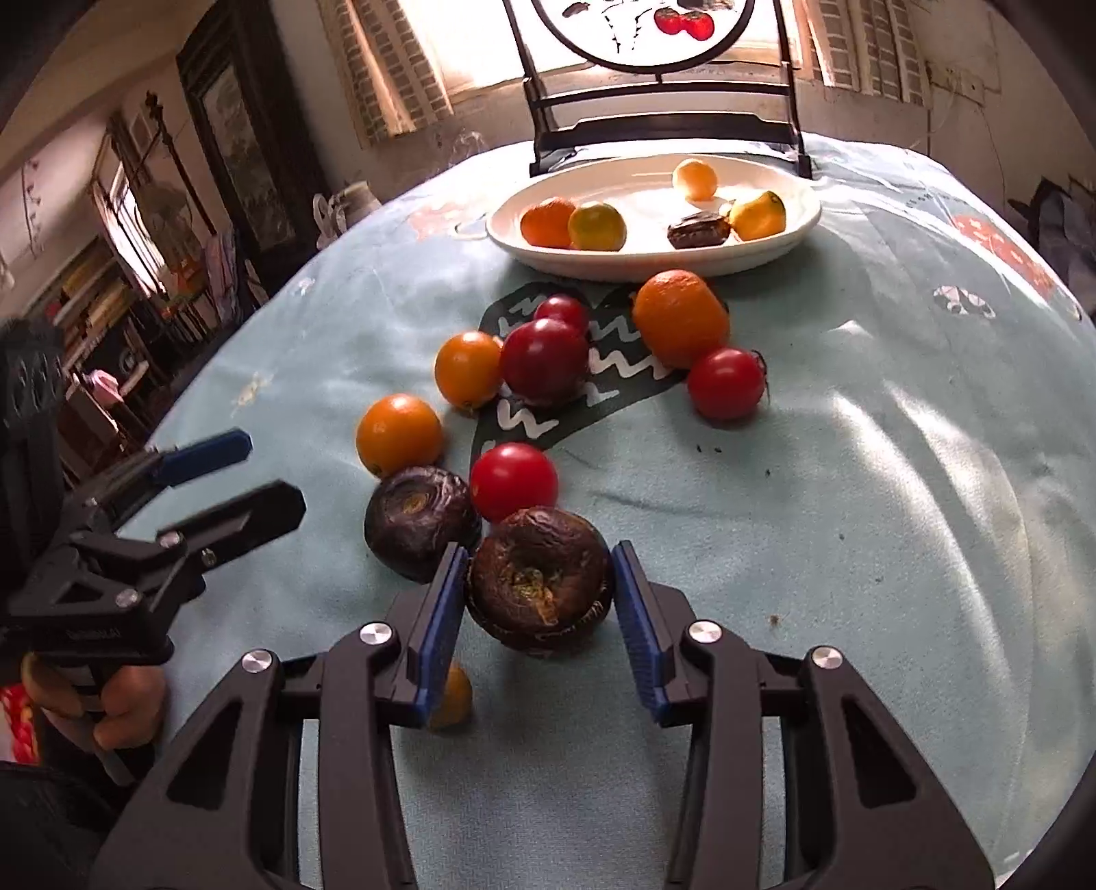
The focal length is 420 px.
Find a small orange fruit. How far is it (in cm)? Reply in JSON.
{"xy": [456, 695], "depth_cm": 10.5}
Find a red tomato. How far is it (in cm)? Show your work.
Pixel: (514, 480)
Edges: (470, 491), (554, 467)
Size in pixels = sqrt((554 - 470)^2 + (491 - 467)^2) = 87 px
Actual size ≈ 3.0 cm
Distance from the camera = focal length * actual size / size in pixels = 420 * 3.0 / 87 = 14.5 cm
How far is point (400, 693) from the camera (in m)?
0.06
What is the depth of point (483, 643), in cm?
12.8
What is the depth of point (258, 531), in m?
0.11
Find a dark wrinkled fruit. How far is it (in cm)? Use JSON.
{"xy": [542, 589], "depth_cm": 10.5}
